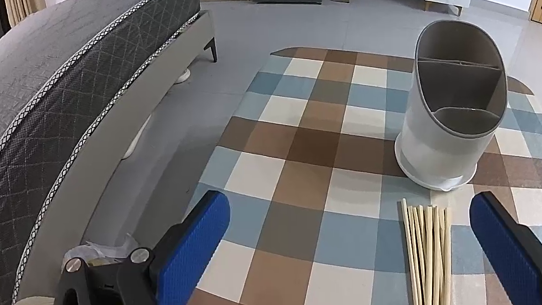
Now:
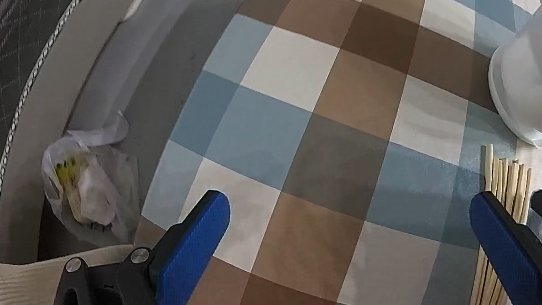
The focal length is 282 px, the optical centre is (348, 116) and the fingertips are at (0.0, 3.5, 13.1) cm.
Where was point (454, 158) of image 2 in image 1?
[374, 213]
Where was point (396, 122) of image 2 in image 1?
[328, 199]
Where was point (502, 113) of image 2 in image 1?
[409, 175]
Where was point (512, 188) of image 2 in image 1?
[429, 225]
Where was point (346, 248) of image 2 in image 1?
[302, 281]
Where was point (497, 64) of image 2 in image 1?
[398, 143]
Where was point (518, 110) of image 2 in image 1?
[419, 169]
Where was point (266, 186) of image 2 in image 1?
[244, 247]
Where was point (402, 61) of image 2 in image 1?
[329, 160]
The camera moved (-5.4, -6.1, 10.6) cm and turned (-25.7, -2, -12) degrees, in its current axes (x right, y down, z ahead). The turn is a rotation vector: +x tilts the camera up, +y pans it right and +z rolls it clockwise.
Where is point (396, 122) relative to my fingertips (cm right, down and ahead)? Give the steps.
Same point in image 1: (328, 199)
Lens distortion: small
Without the rotation = (328, 199) rotated by (25.7, 2, 12) degrees = (335, 66)
Disparity in x = 335 - 396 = -61 px
Pixels from centre = 335 - 348 = -13 px
Depth = (focal length * move right - pixels from centre * move ahead) / disparity = (282 * (-5.4) - (-13) * 10.6) / (-61) = (-1522.8 - (-137.8)) / (-61) = -1385 / (-61) = 22.7 cm
Right of the camera = (x - centre x) * depth / focal length = (396 - 348) * 22.7 / 282 = 3.9 cm
Down from the camera = (y - centre y) * depth / focal length = (122 - 116) * 22.7 / 282 = 0.5 cm
From the fingertips = (right, down, depth) - fingertips = (3.9, 0.5, 22.7) - (0.0, 3.5, 13.1) = (3.9, -3.0, 9.6) cm
Would closing now pinch that exact spot? no
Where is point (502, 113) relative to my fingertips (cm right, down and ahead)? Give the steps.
Same point in image 1: (409, 175)
Lens distortion: too large to triangulate
Depth: about 22.9 cm
Right of the camera: about 14.0 cm
Down from the camera: about -0.3 cm
From the fingertips = (right, down, depth) - fingertips = (14.0, -0.3, 22.9) - (0.0, 3.5, 13.1) = (14.0, -3.8, 9.8) cm
Would closing now pinch that exact spot? no
